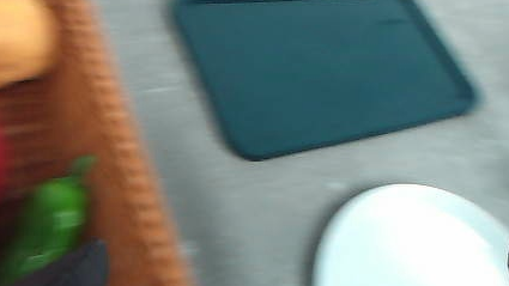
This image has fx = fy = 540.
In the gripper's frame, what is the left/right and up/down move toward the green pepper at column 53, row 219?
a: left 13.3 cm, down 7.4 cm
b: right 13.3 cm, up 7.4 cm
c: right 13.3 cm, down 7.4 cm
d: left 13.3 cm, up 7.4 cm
a
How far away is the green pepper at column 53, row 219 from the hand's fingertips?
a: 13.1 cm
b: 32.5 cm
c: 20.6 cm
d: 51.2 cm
c
